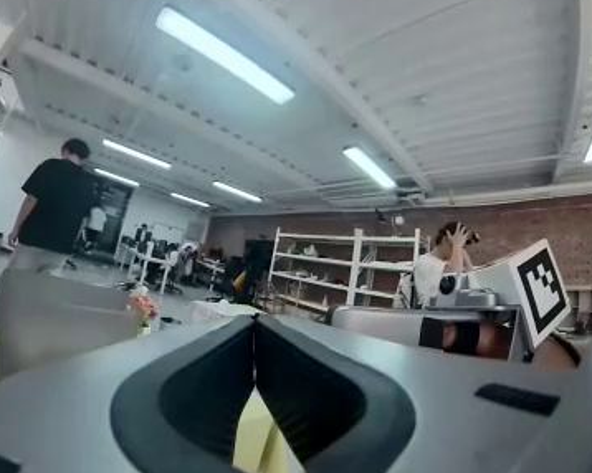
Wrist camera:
[request] Estimate the true distance between pixel <483, 129> and pixel <190, 91>.
Options: 19.3 ft | 6.9 ft | 11.5 ft
[reply] 11.5 ft
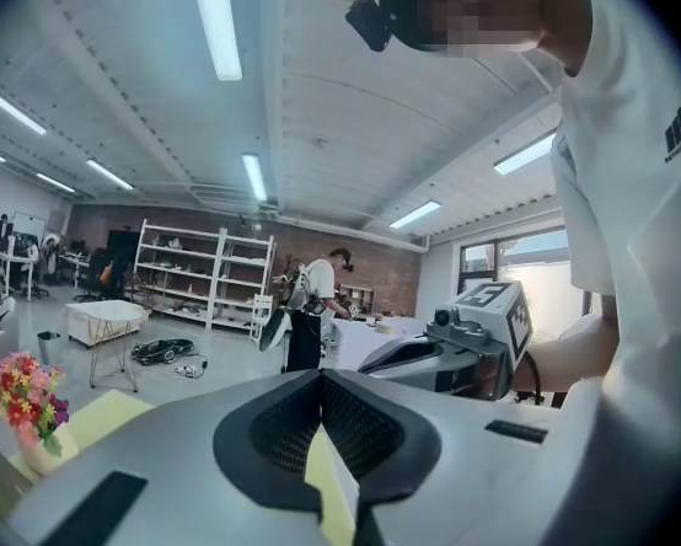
[request] Estimate the true distance between pixel <257, 187> and pixel <476, 245>.
Options: 14.7 ft | 9.1 ft
[reply] 14.7 ft
